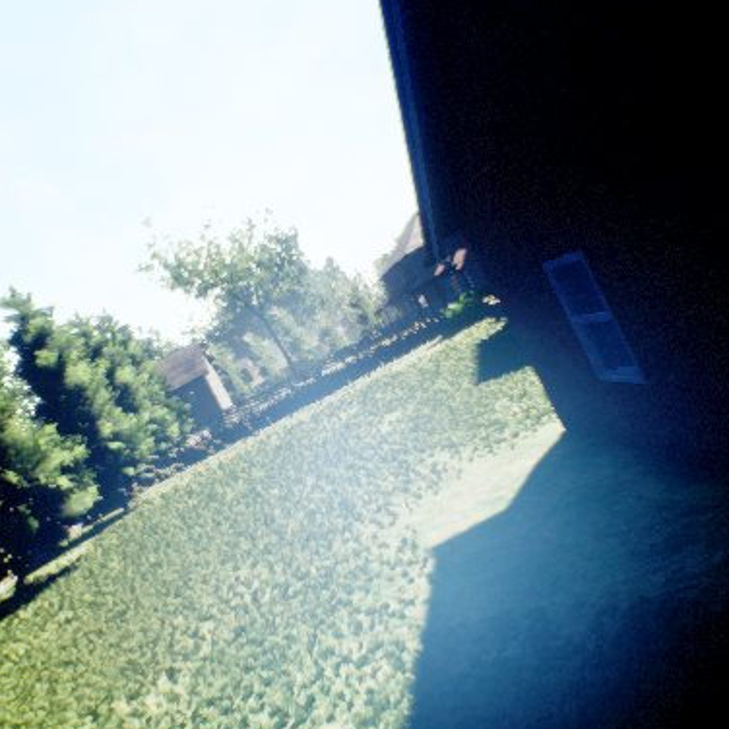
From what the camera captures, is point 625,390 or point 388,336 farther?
point 388,336

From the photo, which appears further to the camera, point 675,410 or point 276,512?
point 276,512

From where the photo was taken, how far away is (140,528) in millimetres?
21122

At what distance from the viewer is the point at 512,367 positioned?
16.5 m

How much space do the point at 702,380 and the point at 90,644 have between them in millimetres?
10142

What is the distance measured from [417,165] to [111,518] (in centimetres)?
2705

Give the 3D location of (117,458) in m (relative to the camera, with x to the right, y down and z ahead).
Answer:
(-12.02, 4.58, 28.91)

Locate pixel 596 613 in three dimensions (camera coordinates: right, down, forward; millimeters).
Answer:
(1758, 1924, 4891)

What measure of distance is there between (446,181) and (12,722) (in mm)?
10035

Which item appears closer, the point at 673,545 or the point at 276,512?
the point at 673,545

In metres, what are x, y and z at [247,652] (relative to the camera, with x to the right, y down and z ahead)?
(-1.39, 3.39, 7.08)

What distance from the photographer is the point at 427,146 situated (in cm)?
813

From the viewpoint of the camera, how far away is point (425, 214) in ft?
30.4

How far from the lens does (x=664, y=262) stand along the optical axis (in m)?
5.61

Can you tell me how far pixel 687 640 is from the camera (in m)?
4.24

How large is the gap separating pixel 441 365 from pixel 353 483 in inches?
478

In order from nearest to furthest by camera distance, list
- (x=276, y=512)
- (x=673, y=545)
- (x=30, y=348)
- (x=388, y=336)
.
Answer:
1. (x=673, y=545)
2. (x=276, y=512)
3. (x=30, y=348)
4. (x=388, y=336)

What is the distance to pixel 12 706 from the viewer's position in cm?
912

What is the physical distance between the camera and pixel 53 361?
1125 inches

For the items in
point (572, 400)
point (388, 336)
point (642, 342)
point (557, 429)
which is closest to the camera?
point (642, 342)

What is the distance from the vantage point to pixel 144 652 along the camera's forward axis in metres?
8.64

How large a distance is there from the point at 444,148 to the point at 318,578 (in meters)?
6.04

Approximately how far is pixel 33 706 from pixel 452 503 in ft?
22.3
